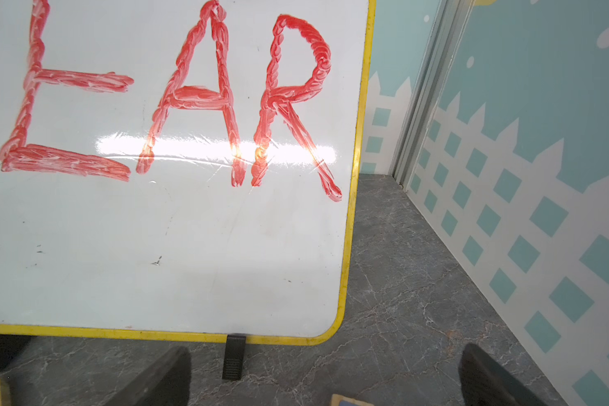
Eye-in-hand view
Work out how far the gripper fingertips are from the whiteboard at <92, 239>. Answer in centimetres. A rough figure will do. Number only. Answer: 18
